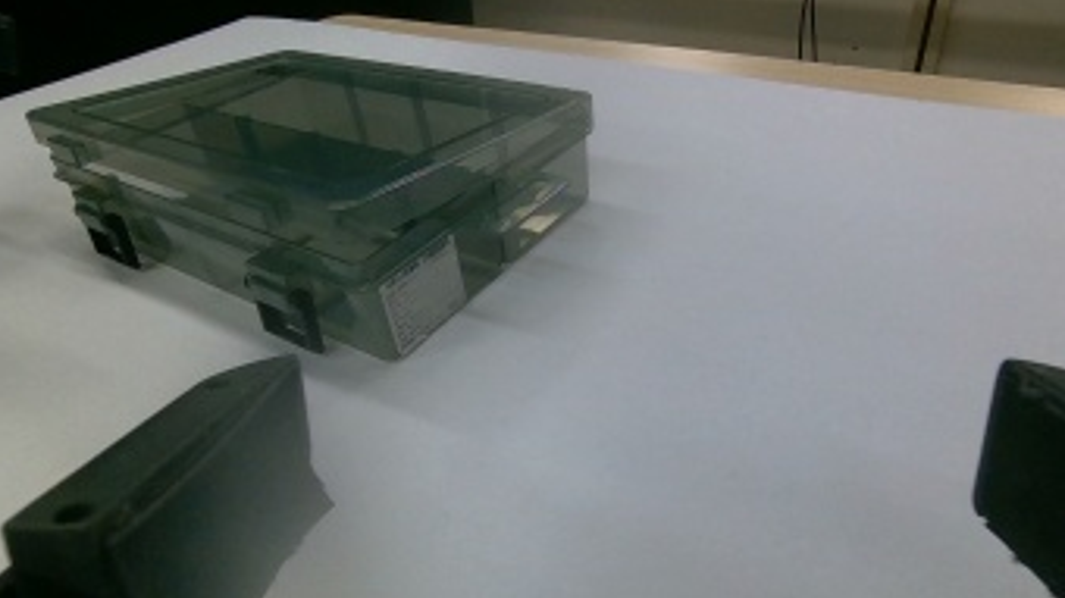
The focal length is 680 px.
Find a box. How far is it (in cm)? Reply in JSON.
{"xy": [342, 186], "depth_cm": 20.1}
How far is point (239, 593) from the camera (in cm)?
7.2
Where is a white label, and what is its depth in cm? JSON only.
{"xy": [424, 295], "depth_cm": 22.7}
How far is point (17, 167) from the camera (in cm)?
39.8
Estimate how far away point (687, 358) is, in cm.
21.9
